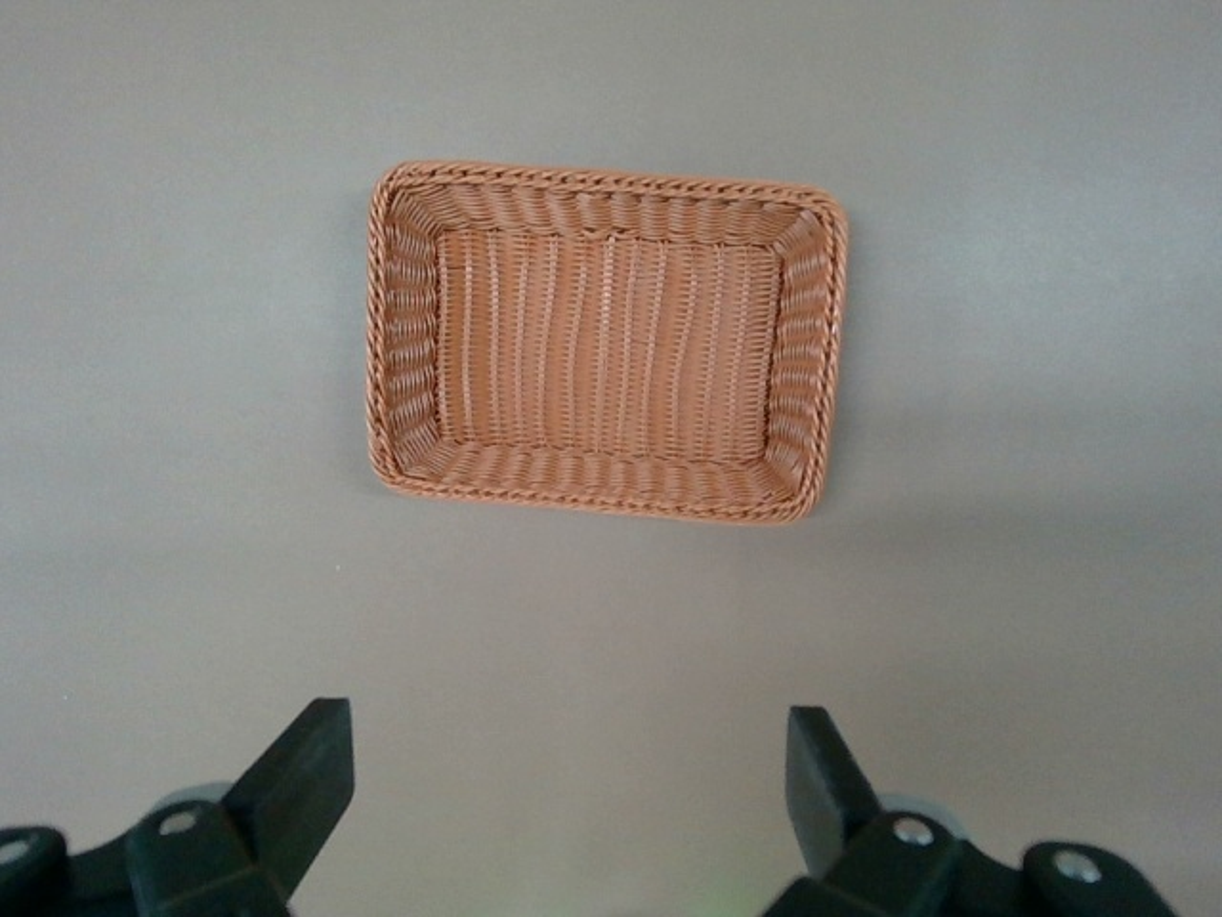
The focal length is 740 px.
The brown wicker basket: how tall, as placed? 60 mm
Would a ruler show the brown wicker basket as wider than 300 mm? No
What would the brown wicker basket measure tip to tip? 343 mm
